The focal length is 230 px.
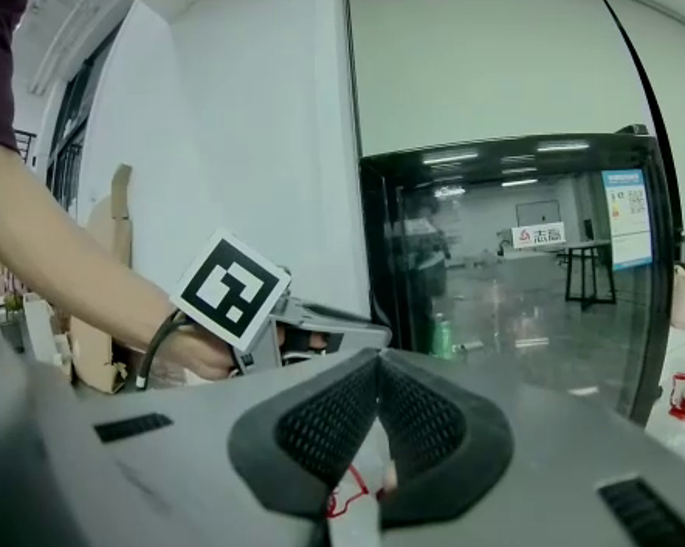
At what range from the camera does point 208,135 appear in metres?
0.921

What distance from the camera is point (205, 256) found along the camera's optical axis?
0.163 meters

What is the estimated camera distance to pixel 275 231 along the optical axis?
87.6cm

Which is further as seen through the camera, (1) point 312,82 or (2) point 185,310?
(1) point 312,82

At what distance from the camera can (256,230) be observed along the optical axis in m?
0.899

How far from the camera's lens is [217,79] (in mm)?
877

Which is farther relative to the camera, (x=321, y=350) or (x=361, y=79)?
(x=361, y=79)

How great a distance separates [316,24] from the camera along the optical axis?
0.665 m

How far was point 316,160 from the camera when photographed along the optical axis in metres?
0.787

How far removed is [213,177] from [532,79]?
1573mm

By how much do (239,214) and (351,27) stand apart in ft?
3.591

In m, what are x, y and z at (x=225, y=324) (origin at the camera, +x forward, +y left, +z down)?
(0.165, 0.084, 0.038)

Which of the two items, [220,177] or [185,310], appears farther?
[220,177]

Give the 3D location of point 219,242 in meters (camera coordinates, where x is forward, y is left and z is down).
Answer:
(0.166, 0.091, -0.020)

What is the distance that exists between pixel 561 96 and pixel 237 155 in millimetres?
1553

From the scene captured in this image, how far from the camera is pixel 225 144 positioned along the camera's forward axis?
0.898 metres

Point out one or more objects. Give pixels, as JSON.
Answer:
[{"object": "glass door", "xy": [527, 273]}]

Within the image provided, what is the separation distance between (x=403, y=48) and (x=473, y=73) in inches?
14.11
